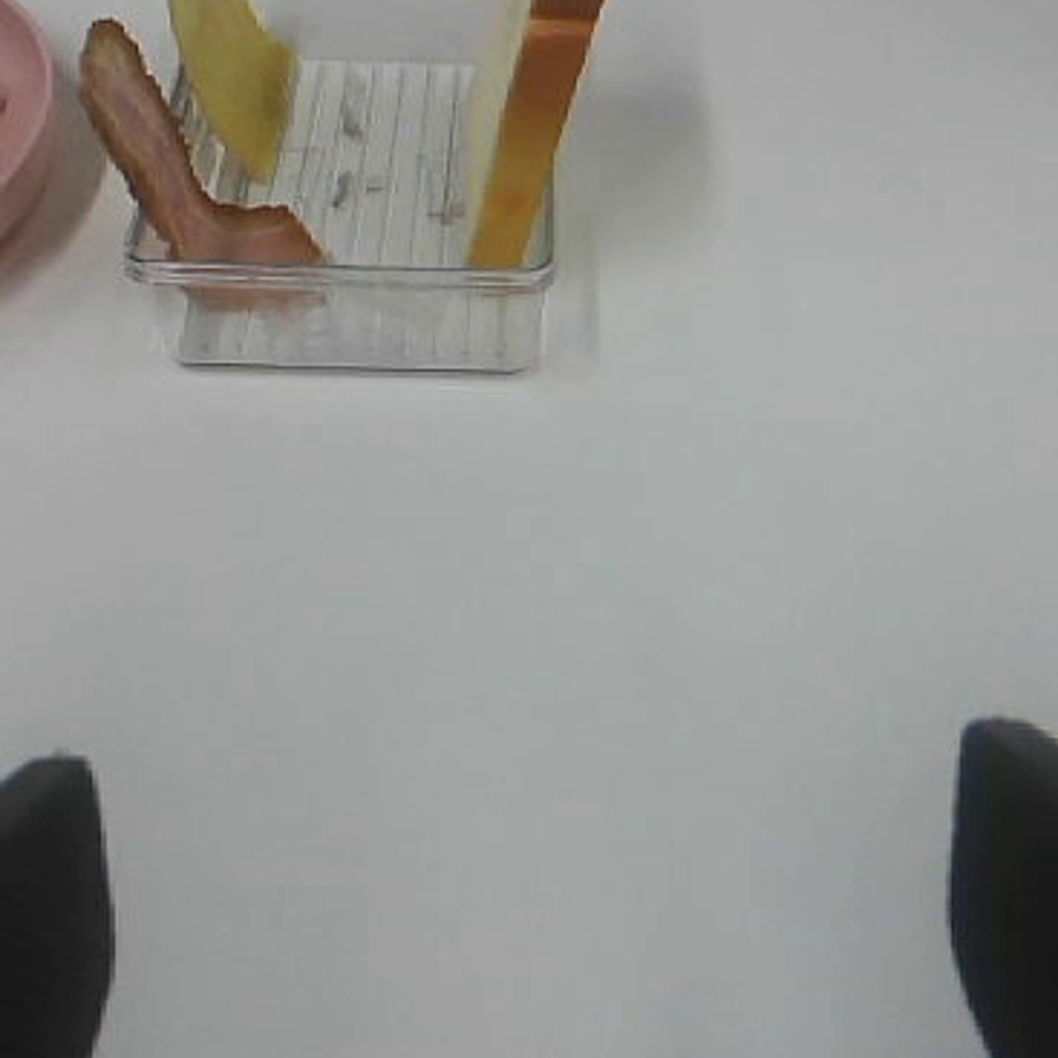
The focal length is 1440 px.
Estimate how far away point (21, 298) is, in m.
0.497
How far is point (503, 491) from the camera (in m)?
0.443
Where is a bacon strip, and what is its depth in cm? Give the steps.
Position in the image: (134, 119)
Edges: (80, 67), (261, 265)
Apparent size = sqrt((261 - 80)^2 + (265 - 67)^2) = 268 px
Physical size ≈ 7.9 cm
Distance from the camera = focal length * physical size / apparent size = 1440 * 7.9 / 268 = 42.4 cm
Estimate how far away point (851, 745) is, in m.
0.386
